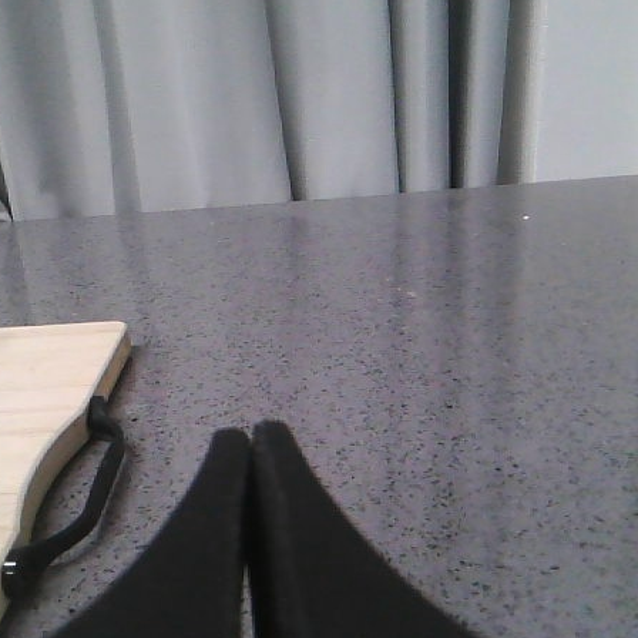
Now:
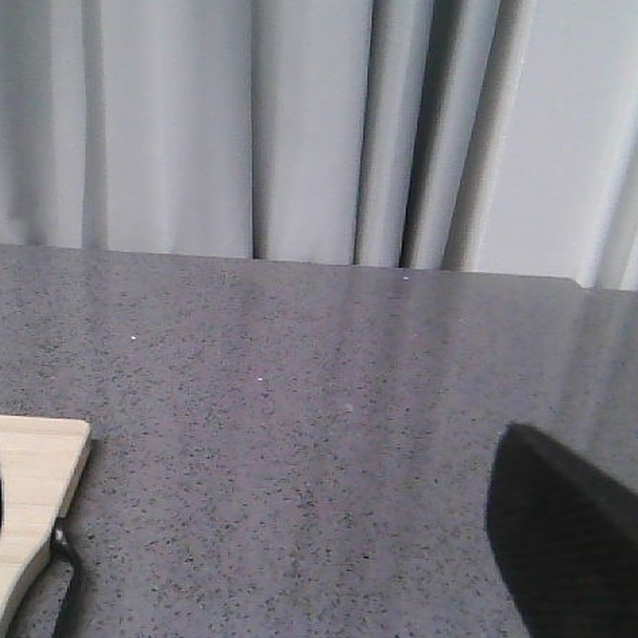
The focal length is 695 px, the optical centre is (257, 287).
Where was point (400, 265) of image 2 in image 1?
[451, 187]
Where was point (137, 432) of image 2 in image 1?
[180, 336]
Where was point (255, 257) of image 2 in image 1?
[295, 199]
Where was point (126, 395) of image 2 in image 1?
[166, 310]
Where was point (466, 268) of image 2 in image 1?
[524, 180]
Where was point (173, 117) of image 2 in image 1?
[190, 59]
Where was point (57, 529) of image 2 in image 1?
[95, 406]
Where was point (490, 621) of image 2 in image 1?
[611, 446]
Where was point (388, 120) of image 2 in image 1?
[415, 25]
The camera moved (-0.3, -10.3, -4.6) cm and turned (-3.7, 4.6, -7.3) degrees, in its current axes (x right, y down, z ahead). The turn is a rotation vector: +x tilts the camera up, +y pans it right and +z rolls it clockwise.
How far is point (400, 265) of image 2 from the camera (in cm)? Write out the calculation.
In image 1: (451, 187)
Lens distortion: small
Corrected for the turn = (451, 187) rotated by (3.7, -4.6, 7.3) degrees = (408, 165)
Parallax in y = 165 - 265 = -100 px
Pixels from centre = 165 - 287 = -122 px
Depth = (focal length × move down - pixels from centre × move ahead) / parallax = (695 × (-10.3) - (-122) × (-4.6)) / (-100) = (-7158.5 - 561.2) / (-100) = -7719.7 / (-100) = 77.2 cm
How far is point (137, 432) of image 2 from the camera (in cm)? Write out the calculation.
In image 1: (180, 336)
Lens distortion: small
Corrected for the turn = (180, 336) rotated by (3.7, -4.6, 7.3) degrees = (120, 278)
Parallax in y = 278 - 432 = -154 px
Pixels from centre = 278 - 287 = -9 px
Depth = (focal length × move down - pixels from centre × move ahead) / parallax = (695 × (-10.3) - (-9) × (-4.6)) / (-154) = (-7158.5 - 41.4) / (-154) = -7199.9 / (-154) = 46.8 cm
